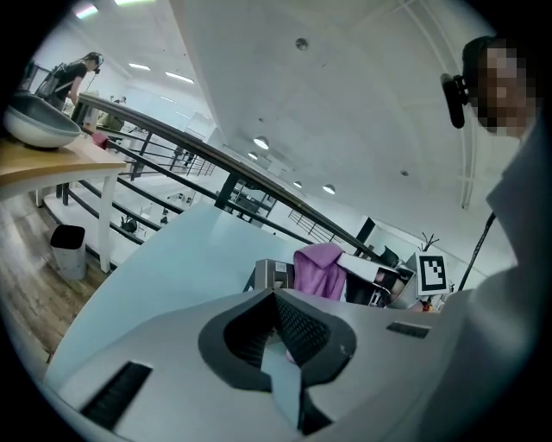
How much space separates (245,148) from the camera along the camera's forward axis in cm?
554.0

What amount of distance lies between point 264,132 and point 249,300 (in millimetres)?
5458

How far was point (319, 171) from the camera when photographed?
194.14 inches

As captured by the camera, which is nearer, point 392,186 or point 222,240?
point 222,240

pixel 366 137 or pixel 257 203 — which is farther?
pixel 257 203

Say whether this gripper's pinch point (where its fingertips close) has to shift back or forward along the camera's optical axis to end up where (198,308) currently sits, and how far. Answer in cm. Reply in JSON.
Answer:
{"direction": "back", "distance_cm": 4.1}

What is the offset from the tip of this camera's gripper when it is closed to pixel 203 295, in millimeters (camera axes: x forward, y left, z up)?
(77, 132, -74)

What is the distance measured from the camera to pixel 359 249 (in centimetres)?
123.3

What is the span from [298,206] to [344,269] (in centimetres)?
66.6

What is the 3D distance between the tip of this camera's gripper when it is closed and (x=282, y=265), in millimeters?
103

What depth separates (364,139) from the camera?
2535 millimetres

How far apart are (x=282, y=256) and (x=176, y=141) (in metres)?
0.819

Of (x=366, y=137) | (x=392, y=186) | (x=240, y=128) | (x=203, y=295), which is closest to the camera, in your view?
(x=203, y=295)

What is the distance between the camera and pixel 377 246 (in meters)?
4.336

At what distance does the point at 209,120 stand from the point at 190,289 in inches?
222.56

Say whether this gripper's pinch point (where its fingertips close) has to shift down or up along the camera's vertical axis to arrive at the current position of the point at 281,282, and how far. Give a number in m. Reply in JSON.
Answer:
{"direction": "down", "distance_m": 0.045}

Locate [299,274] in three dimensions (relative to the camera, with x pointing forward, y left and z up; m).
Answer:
(0.213, -0.040, -0.093)

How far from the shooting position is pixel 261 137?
3416mm

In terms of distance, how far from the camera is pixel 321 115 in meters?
2.656

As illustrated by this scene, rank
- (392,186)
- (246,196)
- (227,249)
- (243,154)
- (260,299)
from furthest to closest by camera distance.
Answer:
(246,196) > (243,154) > (392,186) > (227,249) > (260,299)

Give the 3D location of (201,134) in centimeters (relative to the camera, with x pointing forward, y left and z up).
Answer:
(379.7, 271.2, 312.7)

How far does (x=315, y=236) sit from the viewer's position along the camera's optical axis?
570.7 centimetres

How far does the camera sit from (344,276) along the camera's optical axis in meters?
0.209

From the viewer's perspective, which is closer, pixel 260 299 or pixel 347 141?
pixel 260 299

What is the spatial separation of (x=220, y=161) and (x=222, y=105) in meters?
3.434

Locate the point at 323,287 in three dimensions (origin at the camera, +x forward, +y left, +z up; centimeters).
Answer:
(20.3, -8.1, -11.4)

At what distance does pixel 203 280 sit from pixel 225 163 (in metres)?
0.623
